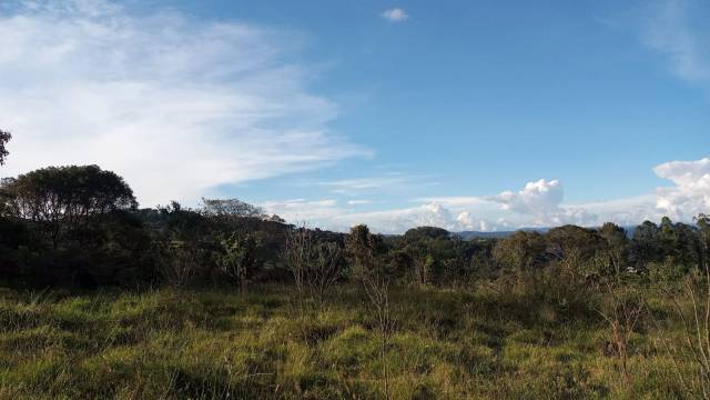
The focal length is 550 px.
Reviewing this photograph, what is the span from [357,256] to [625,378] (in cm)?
1075

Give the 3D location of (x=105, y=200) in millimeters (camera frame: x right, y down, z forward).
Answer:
(-14503, 32, 32031)

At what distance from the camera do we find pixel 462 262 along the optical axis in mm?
16969

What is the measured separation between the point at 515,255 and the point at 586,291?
2.29 meters

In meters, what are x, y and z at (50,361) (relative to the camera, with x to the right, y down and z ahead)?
(-2.66, 1.41, 4.80)

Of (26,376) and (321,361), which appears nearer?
(26,376)

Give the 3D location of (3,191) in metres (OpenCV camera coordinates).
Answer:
(-16.30, -0.39, 25.53)

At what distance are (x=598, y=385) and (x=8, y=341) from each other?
615 cm

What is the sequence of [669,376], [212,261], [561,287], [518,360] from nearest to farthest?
[669,376], [518,360], [561,287], [212,261]

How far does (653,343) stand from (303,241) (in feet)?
18.4

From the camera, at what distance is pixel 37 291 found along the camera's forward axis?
9.88 m

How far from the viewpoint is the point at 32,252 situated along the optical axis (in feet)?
37.1

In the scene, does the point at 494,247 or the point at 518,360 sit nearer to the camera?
the point at 518,360

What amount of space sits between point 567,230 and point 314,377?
122 feet

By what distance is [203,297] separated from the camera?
31.4 feet

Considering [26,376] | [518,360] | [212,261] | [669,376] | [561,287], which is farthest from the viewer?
[212,261]

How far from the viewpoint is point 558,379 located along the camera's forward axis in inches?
216

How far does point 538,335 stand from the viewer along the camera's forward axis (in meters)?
8.45

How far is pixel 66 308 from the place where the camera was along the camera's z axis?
8047 millimetres

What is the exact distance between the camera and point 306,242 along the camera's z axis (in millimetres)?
10172

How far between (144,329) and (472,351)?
4.15 metres

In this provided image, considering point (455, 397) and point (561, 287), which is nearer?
point (455, 397)

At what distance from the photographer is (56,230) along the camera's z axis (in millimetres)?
21156
